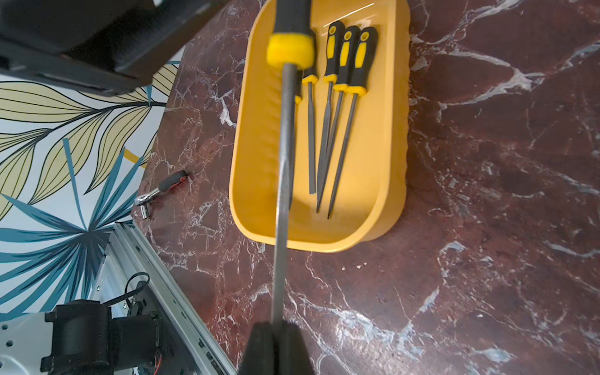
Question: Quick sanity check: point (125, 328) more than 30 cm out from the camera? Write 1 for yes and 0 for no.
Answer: 1

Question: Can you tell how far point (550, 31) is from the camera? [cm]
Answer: about 21.2 cm

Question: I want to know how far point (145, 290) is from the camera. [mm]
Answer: about 484 mm

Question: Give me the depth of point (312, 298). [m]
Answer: about 0.293 m

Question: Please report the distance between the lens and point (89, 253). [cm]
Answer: about 62.8 cm

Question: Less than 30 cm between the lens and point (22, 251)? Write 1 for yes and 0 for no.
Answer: 0

